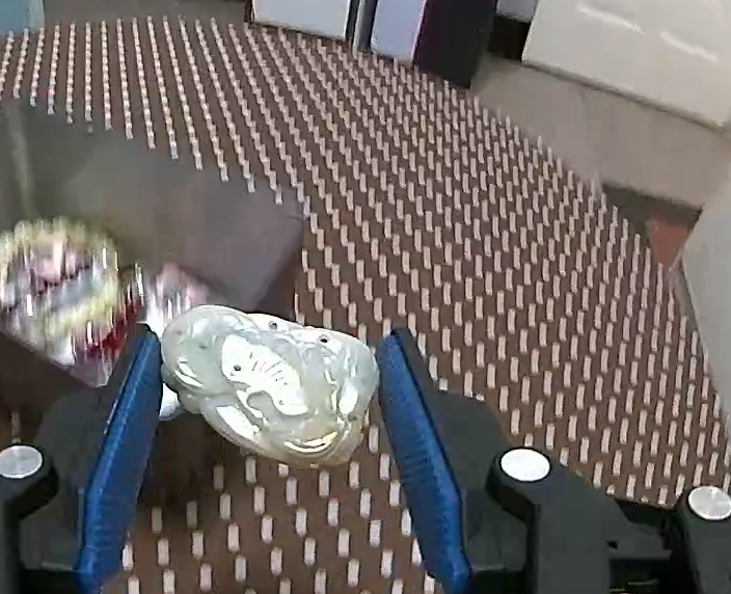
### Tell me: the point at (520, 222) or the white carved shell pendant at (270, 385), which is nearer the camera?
The white carved shell pendant at (270, 385), it seems.

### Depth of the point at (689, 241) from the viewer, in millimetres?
Looks like 1331 millimetres.

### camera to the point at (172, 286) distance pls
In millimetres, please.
It's about 265 millimetres away.

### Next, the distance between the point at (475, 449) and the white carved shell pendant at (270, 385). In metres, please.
That's roughly 0.044 metres.

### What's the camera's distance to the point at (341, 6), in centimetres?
153.4 centimetres.

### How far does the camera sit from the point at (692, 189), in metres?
Estimated at 1.766 metres.

